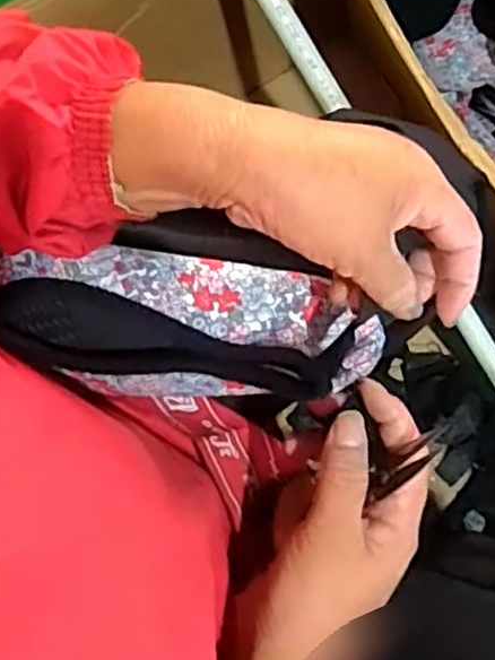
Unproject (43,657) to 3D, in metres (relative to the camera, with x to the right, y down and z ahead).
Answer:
(-0.058, 0.095, 0.252)

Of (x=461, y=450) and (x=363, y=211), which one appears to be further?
(x=461, y=450)

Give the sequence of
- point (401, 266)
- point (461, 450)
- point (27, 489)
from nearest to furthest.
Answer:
point (27, 489)
point (401, 266)
point (461, 450)

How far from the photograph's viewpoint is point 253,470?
450 millimetres

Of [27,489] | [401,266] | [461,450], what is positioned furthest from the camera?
[461,450]

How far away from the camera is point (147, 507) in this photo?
335 millimetres

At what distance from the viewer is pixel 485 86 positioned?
0.813 meters

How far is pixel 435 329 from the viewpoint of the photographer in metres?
0.867

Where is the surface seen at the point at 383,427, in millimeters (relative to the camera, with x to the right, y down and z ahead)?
(70, 48, 390)

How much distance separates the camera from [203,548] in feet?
1.204

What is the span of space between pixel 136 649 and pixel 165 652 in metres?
0.020

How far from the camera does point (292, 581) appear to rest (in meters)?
0.362

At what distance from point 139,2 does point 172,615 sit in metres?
0.592

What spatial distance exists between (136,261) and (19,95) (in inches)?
3.98

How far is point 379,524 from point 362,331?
0.309ft

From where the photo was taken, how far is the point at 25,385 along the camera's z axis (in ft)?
1.048

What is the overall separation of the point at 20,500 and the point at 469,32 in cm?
68.2

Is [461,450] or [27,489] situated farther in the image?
[461,450]

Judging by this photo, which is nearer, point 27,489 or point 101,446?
point 27,489

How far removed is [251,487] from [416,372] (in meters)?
0.430

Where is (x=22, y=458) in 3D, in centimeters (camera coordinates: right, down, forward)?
(-7.8, 4.4, 29.5)

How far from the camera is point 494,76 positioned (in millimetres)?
771

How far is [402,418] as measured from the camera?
0.388 m
